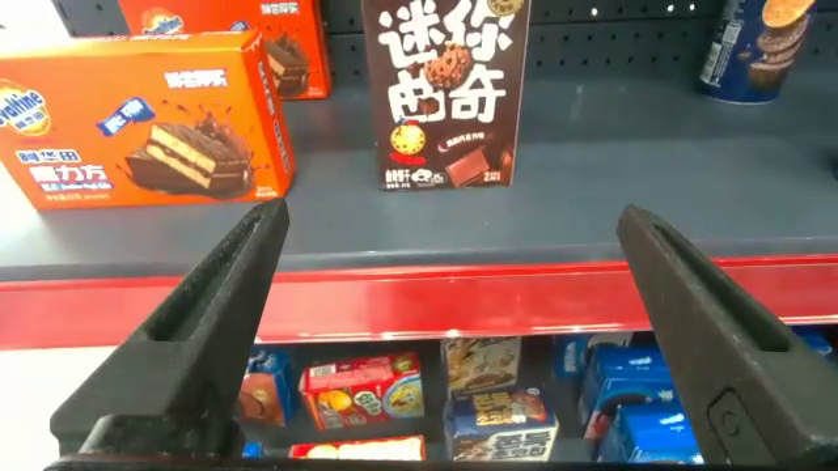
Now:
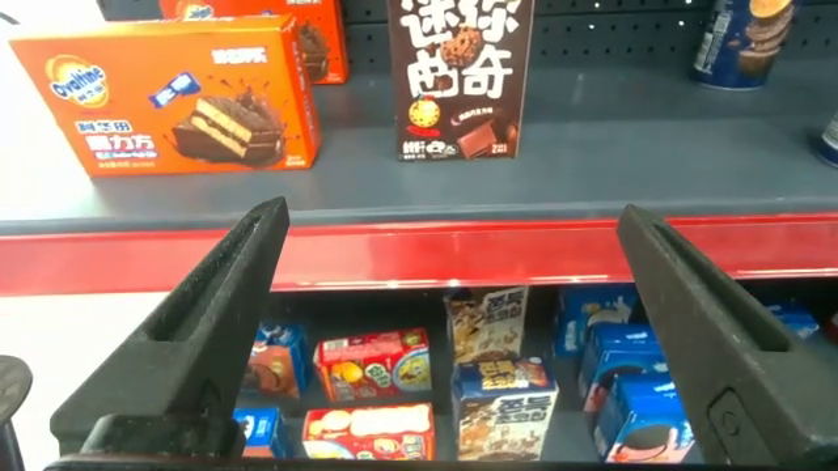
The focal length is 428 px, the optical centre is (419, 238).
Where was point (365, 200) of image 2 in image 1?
[342, 240]
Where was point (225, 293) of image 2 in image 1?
on the gripper
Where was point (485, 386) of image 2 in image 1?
[479, 422]
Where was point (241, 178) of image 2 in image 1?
[207, 211]
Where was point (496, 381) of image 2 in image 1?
[492, 416]
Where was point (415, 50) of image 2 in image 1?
[396, 70]
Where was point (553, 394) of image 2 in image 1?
[552, 429]
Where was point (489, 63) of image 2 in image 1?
[479, 84]
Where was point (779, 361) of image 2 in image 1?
on the gripper
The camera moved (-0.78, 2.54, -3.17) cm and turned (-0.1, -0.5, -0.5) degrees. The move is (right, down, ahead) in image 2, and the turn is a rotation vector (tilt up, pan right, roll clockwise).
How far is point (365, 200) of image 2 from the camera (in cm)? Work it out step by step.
Match in image 1: (342, 240)
Lens distortion: small
With the camera's turn undone = (342, 240) rotated by (0.1, 0.5, 0.5) degrees = (346, 239)
Disparity in y = 239 − 200 = 39 px
Pixels from centre = 239 − 238 = 1 px
Depth = (focal length × move down − pixels from centre × move ahead) ÷ disparity = (428 × 2.54 − 1 × (-3.17)) ÷ 39 = (1087.12 − (-3.17)) ÷ 39 = 1090.29 ÷ 39 = 28.0 cm
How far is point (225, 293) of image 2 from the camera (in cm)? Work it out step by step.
Match in image 1: it moves with the camera, so can't triangulate
Depth ≈ 8.6 cm
